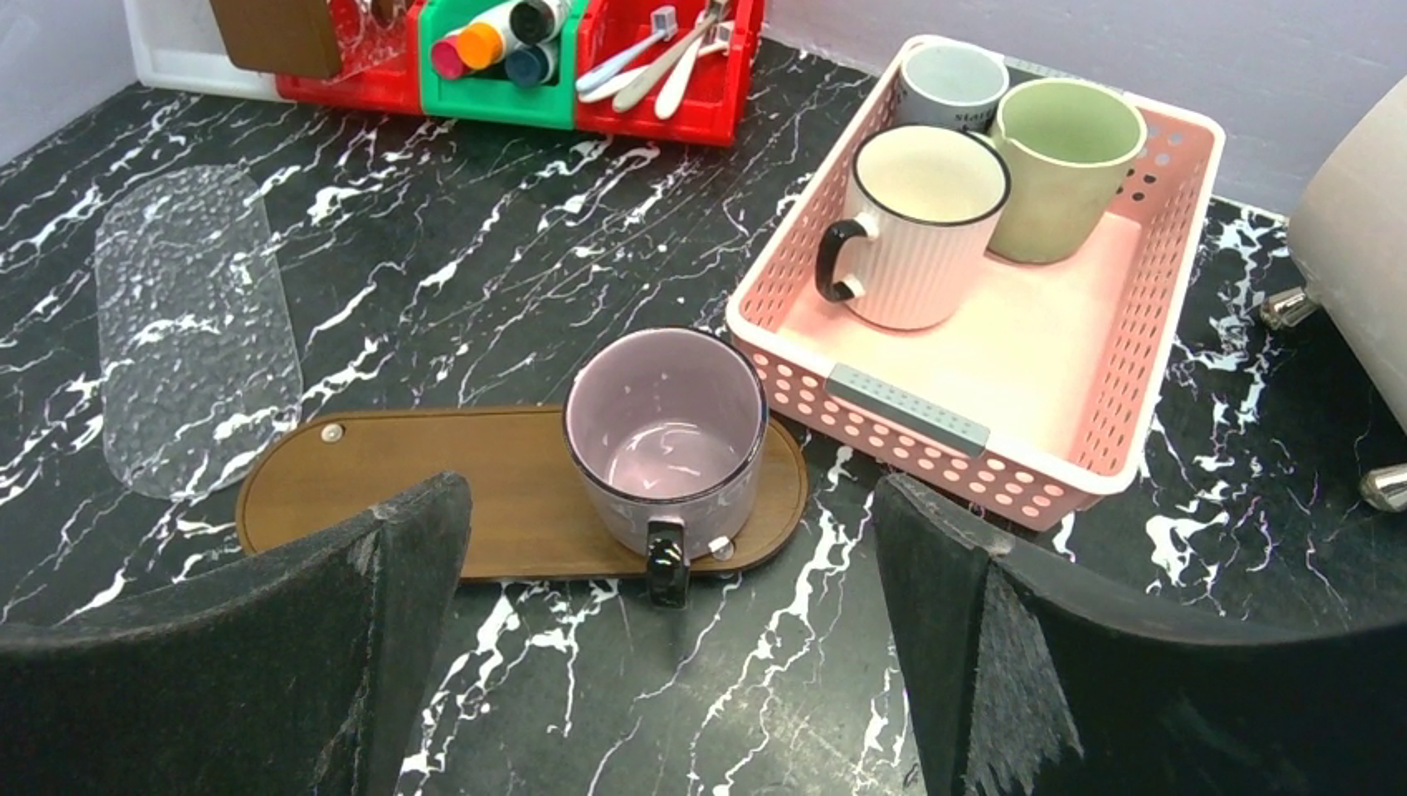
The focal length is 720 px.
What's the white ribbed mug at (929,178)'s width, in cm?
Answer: Somewhere near 8.2 cm.
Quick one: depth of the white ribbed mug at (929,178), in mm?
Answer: Somewhere near 403 mm.
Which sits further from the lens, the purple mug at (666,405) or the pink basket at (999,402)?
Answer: It would be the pink basket.
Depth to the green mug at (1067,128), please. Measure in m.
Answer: Estimated at 0.461 m.
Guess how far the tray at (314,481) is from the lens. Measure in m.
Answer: Its depth is about 0.392 m.
